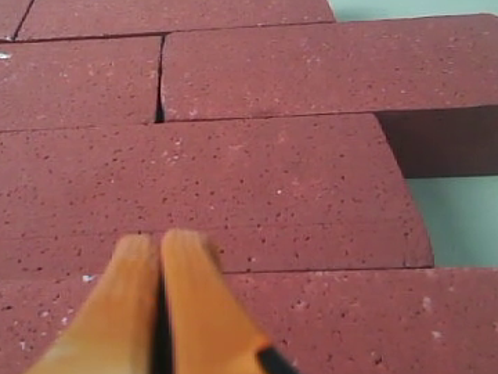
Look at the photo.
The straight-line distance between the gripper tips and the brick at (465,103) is 0.326 metres.
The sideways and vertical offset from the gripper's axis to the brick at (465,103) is 0.175 metres to the right and 0.066 metres down.
